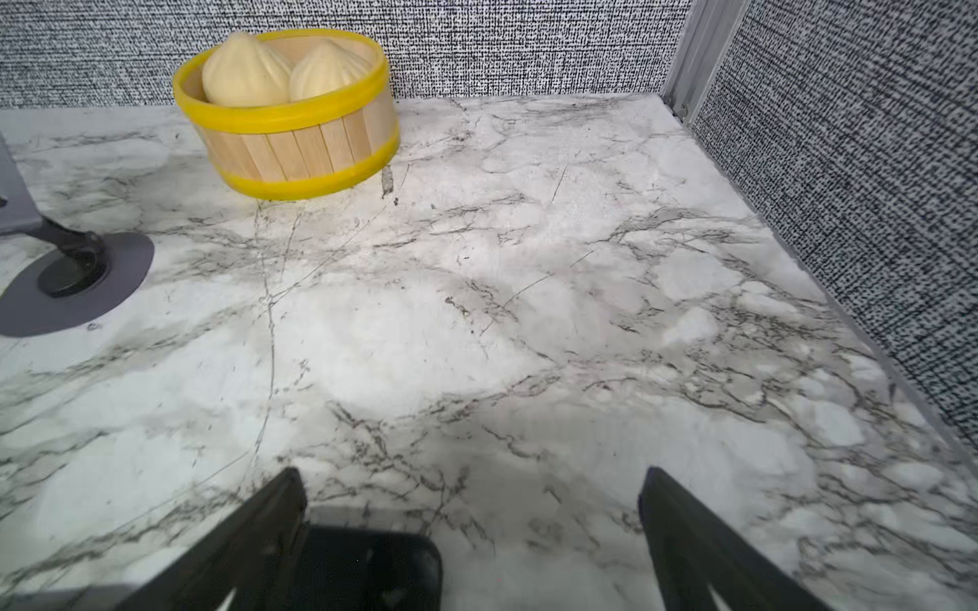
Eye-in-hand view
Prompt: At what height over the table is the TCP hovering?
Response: The drop is 6.1 cm.

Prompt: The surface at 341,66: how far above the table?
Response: Its height is 6.7 cm.

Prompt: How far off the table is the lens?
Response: It's 16.7 cm up.

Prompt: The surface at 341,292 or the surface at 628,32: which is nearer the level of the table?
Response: It's the surface at 341,292.

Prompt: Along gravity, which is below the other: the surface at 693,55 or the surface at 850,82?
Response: The surface at 693,55 is lower.

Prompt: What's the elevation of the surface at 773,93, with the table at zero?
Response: It's 3.0 cm up.

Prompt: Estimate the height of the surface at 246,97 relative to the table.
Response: It's 5.0 cm up.

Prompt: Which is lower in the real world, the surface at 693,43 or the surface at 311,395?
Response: It's the surface at 311,395.

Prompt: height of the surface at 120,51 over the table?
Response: Its height is 4.0 cm.

